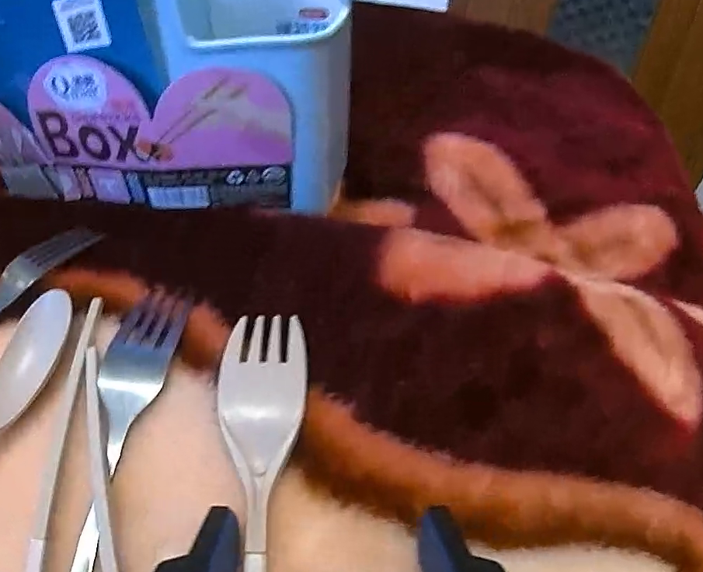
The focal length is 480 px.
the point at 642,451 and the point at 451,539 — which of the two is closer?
the point at 451,539

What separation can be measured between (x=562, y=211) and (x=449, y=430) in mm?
143

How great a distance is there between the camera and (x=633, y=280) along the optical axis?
0.205 metres

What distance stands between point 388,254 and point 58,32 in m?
0.153

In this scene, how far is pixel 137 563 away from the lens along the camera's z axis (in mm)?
105

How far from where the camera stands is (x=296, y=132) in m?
0.173

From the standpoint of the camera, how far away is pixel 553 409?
0.465 ft

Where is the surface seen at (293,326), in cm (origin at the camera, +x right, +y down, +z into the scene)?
(-1.9, 1.3, 15.6)

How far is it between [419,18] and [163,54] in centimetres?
31.4

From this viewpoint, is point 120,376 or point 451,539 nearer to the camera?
point 451,539

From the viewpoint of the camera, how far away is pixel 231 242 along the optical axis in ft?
0.601

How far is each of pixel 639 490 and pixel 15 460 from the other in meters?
0.207

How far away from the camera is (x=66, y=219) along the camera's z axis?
195 millimetres

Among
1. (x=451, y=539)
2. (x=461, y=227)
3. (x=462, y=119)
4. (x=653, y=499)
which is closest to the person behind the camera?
(x=451, y=539)

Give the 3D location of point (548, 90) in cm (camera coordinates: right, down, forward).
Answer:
(13.6, -14.4, 29.7)

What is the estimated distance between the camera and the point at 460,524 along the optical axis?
4.63 inches

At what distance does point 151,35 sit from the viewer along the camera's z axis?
13.7cm

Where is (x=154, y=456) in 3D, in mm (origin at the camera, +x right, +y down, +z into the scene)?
(-58, 49, 126)

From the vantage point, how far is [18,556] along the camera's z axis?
10.1 centimetres

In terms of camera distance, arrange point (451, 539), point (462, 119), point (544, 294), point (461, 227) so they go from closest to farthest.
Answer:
point (451, 539) < point (544, 294) < point (461, 227) < point (462, 119)

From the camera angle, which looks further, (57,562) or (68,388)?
(68,388)

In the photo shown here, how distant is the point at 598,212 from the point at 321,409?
178 mm

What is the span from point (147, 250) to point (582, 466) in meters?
0.177
